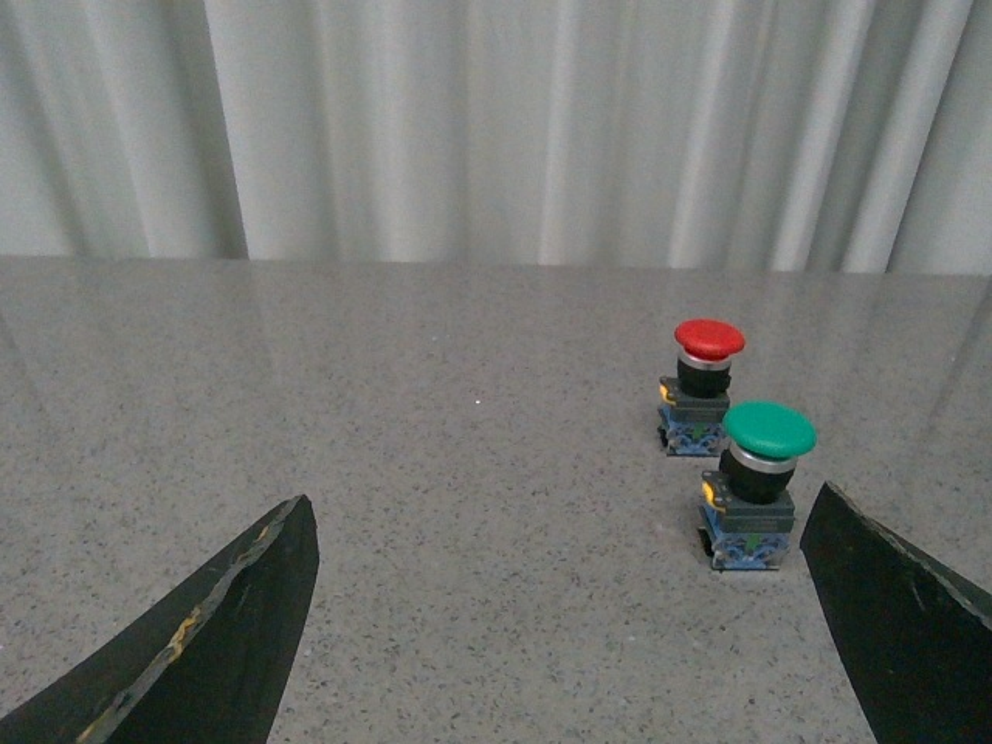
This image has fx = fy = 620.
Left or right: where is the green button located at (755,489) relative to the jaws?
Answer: Right
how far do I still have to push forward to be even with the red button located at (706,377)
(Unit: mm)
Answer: 220 mm
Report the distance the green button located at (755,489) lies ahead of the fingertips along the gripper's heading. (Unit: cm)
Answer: 13.0 cm
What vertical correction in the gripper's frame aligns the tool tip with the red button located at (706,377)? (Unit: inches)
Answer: Down by 4.1 in
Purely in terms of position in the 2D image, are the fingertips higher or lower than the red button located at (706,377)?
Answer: Lower
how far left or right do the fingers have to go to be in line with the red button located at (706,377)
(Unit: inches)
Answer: Right by 4.2 in
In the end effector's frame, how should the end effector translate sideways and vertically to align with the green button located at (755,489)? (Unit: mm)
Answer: Right by 103 mm, then down by 108 mm
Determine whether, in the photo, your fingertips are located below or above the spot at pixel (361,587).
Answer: Above
